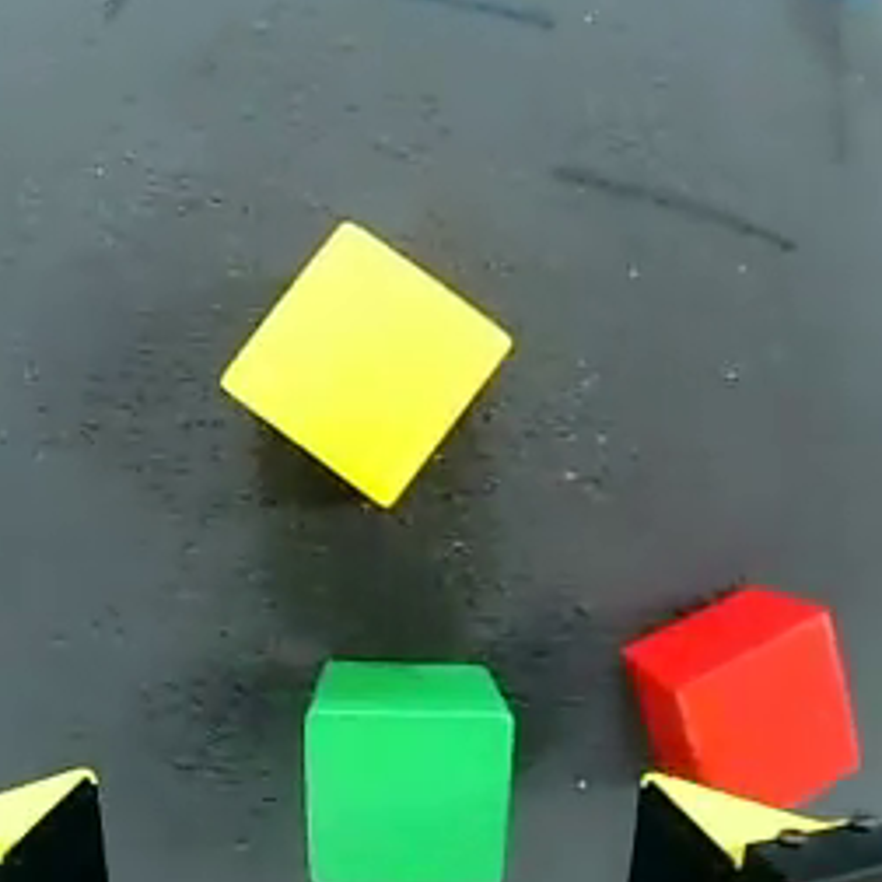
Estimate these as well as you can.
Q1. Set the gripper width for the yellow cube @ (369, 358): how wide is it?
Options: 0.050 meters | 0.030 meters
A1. 0.030 meters

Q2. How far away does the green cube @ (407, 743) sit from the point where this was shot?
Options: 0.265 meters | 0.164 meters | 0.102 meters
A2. 0.102 meters

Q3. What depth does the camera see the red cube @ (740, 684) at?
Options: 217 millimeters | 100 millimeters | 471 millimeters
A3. 100 millimeters

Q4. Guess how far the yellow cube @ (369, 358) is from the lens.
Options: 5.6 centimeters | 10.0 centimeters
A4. 10.0 centimeters

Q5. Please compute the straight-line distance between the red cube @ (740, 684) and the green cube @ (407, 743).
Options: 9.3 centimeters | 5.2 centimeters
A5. 5.2 centimeters

